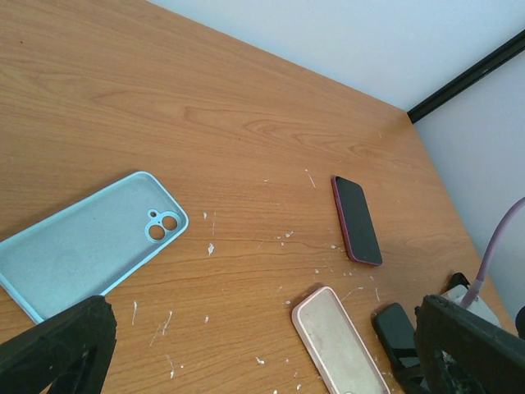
Suppose the black phone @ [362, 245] was the goal and the gripper had been traveling to the right as the camera sees it. Has it overshot or stopped short?
stopped short
Moving the black phone away from the photo's centre by pulling: which side is the puller on, right or left?
right
